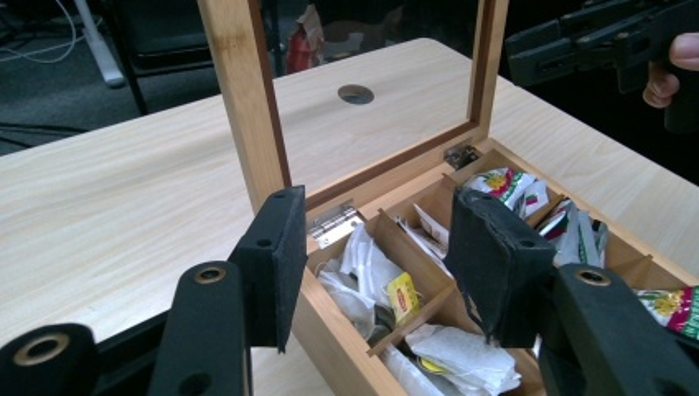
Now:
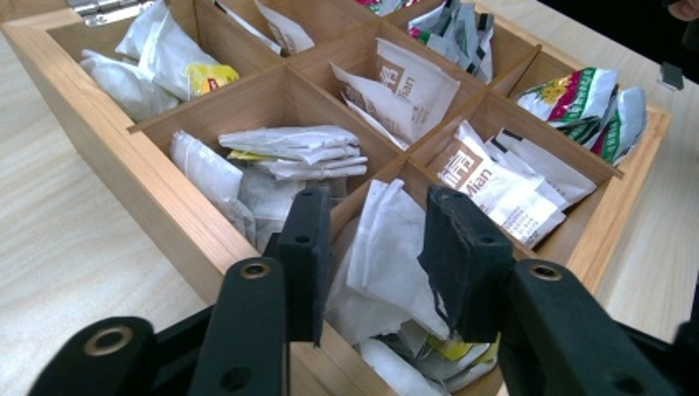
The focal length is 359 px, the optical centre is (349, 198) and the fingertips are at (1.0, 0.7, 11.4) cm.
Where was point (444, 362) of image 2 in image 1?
out of view
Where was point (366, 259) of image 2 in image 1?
out of view
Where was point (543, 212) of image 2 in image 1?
out of view
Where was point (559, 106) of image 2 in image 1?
[674, 322]
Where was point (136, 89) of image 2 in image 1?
[360, 310]
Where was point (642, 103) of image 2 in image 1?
out of view
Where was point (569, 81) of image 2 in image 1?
[681, 299]
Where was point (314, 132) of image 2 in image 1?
[493, 368]
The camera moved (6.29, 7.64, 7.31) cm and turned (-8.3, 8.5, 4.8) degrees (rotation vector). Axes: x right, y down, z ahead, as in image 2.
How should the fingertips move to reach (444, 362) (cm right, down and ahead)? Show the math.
Same point in image 1: out of view, so can't triangulate
Depth: about 12.1 cm
Right of the camera = (x - centre x) * depth / focal length = (444 - 349) * 12.1 / 359 = 3.2 cm
Down from the camera = (y - centre y) * depth / focal length = (362 - 198) * 12.1 / 359 = 5.5 cm
Offset = (right, down, depth) - fingertips = (3.2, 5.5, 12.1) - (1.0, 0.7, 11.4) = (2.2, 4.8, 0.7) cm
Between the fingers? no
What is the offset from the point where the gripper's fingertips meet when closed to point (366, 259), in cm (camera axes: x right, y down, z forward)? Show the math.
Same point in image 1: out of view, so can't triangulate
Depth: about 10.5 cm
Right of the camera = (x - centre x) * depth / focal length = (366 - 349) * 10.5 / 359 = 0.5 cm
Down from the camera = (y - centre y) * depth / focal length = (259 - 198) * 10.5 / 359 = 1.8 cm
Offset = (right, down, depth) - fingertips = (0.5, 1.8, 10.5) - (1.0, 0.7, 11.4) = (-0.5, 1.1, -0.9) cm
Between the fingers? yes
